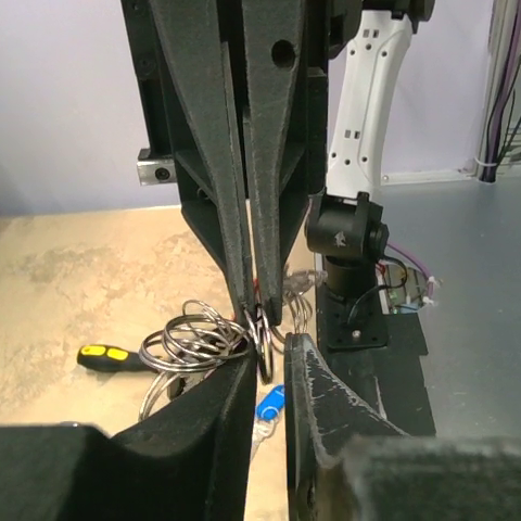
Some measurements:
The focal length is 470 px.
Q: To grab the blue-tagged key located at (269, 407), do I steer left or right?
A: left
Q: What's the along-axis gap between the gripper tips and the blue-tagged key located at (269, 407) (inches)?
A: 5.2
